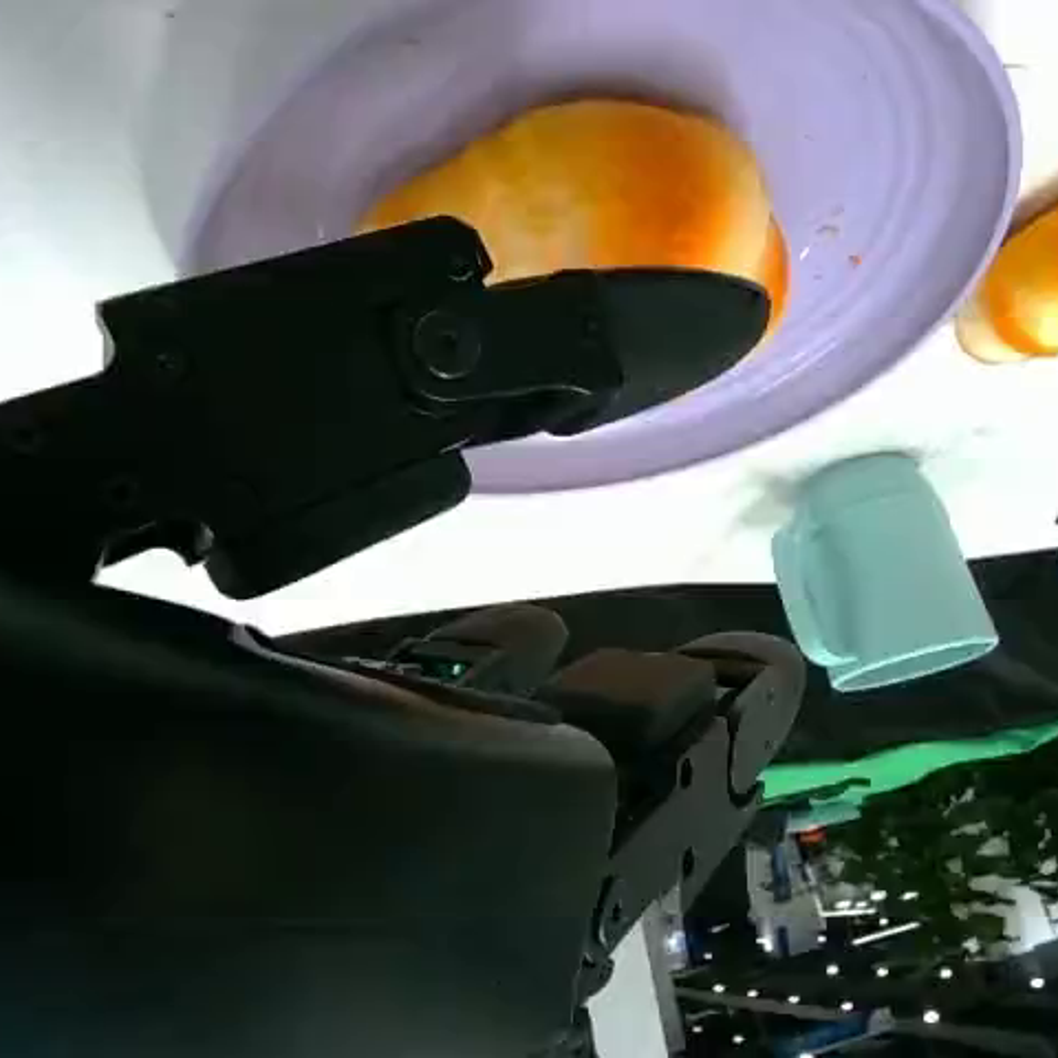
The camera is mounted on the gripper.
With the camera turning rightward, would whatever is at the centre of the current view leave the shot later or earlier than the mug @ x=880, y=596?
earlier

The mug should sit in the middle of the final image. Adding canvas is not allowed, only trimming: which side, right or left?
left

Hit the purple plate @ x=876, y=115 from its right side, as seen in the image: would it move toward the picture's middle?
yes

